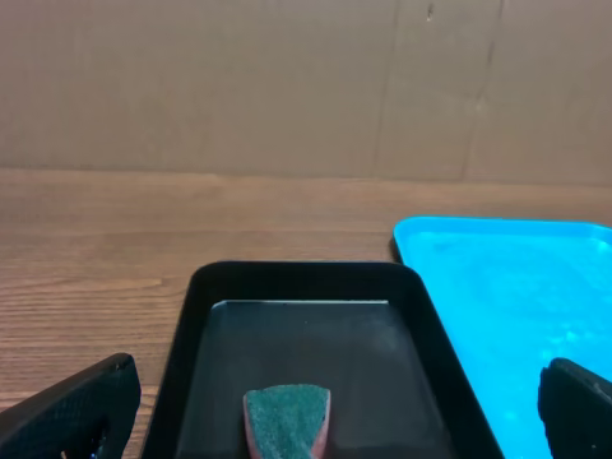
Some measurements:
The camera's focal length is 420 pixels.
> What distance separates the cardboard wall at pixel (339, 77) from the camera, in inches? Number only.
21.9
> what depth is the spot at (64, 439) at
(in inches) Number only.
2.9
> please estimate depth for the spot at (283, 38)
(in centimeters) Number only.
52.9
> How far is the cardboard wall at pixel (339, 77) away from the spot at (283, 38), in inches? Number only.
3.4
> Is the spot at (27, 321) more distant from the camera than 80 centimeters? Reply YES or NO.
NO
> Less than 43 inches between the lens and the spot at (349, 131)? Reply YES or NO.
YES
